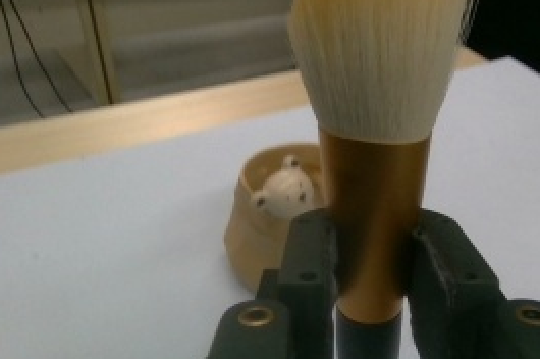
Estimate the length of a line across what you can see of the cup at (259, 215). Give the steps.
Real span ≈ 9.4 cm
Edge pixels: (230, 261), (308, 143)
Span in pixels = √((308 - 230)² + (261 - 143)²) = 141 px
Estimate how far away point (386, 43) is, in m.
0.07
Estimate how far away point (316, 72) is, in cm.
7.3
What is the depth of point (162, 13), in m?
1.44
